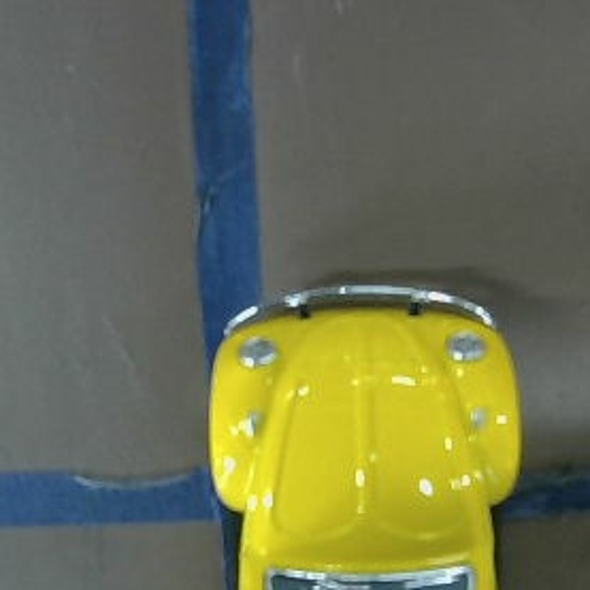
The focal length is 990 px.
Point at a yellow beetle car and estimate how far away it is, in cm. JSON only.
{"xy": [367, 467], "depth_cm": 13.7}
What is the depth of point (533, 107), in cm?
15.9
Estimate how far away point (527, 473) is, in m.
0.171
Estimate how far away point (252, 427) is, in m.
0.144
